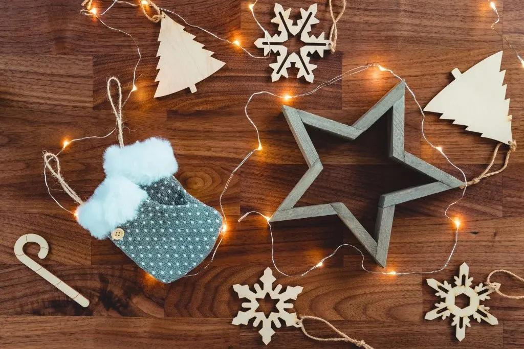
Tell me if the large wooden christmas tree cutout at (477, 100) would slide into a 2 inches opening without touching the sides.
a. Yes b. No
b. No

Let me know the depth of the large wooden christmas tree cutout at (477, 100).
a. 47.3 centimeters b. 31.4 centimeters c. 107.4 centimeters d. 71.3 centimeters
a. 47.3 centimeters

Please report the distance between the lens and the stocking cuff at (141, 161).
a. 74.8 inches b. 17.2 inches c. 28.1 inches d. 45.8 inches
b. 17.2 inches

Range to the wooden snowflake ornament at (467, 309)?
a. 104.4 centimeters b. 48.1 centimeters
b. 48.1 centimeters

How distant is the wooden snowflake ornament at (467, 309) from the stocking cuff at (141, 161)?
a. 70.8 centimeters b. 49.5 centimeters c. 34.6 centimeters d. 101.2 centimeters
c. 34.6 centimeters

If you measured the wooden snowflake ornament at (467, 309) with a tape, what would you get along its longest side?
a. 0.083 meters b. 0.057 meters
a. 0.083 meters

